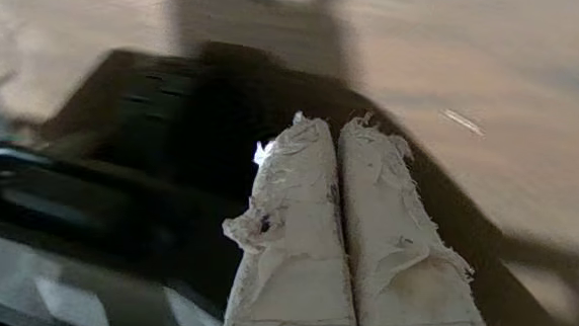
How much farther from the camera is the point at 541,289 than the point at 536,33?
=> Approximately 14.7 cm.
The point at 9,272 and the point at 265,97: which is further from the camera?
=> The point at 265,97, it's more distant.
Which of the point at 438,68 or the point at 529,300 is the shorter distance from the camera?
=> The point at 438,68 is closer to the camera.
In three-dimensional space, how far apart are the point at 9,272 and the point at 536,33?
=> Approximately 40.8 cm.
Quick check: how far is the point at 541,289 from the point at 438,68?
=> About 24.6 cm.
